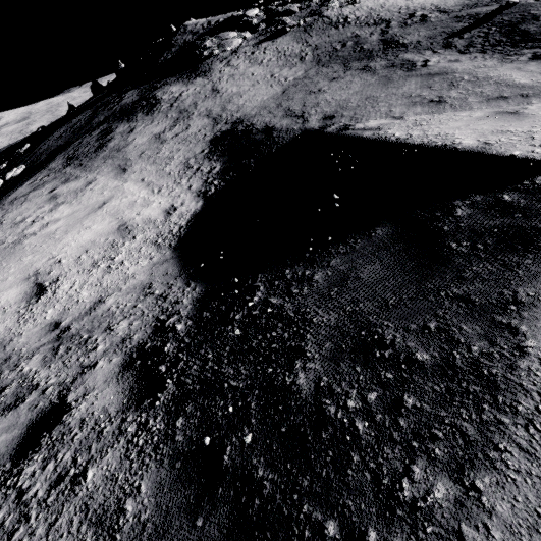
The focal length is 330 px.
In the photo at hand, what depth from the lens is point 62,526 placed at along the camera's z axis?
230 cm

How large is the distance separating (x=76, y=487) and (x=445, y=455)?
8.57 ft

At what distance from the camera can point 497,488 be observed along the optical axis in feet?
4.56

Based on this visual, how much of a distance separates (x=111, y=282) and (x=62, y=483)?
401 centimetres

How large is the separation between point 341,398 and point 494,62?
33.9ft

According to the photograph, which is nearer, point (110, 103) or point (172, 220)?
point (172, 220)

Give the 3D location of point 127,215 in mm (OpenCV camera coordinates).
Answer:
(-3482, -1354, 8197)

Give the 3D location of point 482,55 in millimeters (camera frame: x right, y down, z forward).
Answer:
(6165, -6238, 9129)

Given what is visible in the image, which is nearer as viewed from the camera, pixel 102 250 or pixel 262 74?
pixel 102 250

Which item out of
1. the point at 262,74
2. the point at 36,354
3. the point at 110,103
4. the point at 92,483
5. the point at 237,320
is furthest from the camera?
the point at 110,103

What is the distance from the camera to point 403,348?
7.35ft

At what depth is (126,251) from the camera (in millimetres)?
6935

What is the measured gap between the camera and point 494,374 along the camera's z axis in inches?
70.5

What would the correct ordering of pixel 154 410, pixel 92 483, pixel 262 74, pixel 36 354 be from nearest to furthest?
pixel 92 483, pixel 154 410, pixel 36 354, pixel 262 74

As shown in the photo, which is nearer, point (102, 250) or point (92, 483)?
point (92, 483)

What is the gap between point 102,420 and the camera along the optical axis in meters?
3.09

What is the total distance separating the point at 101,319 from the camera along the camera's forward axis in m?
4.94

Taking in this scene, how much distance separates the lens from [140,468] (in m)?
2.52

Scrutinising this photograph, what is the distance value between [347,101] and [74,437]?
10.3m

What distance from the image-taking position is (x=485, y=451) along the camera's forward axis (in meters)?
1.52

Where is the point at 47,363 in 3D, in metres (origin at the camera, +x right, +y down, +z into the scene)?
(-2.80, 1.17, 4.27)

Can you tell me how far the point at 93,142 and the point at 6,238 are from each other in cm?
734

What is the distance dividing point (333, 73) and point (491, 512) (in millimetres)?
14337
